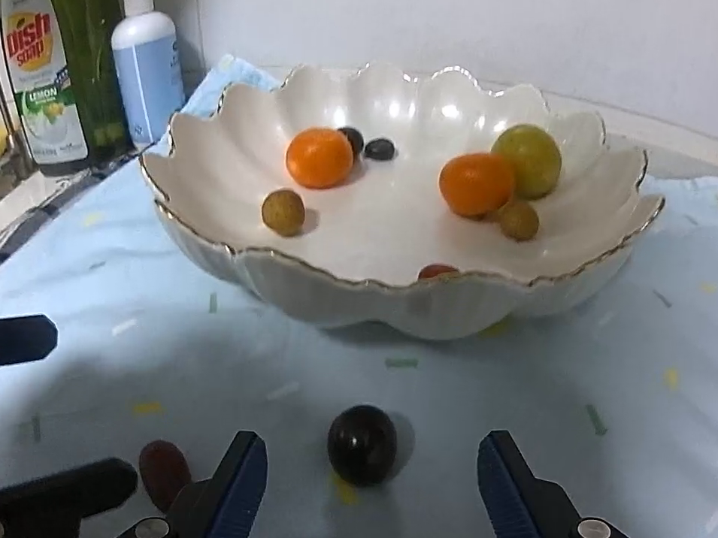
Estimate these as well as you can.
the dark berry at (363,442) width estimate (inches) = 0.9
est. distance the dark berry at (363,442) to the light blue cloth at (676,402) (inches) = 5.9
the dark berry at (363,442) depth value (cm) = 15.4
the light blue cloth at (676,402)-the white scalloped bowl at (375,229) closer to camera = light blue cloth
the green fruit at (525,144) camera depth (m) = 0.268
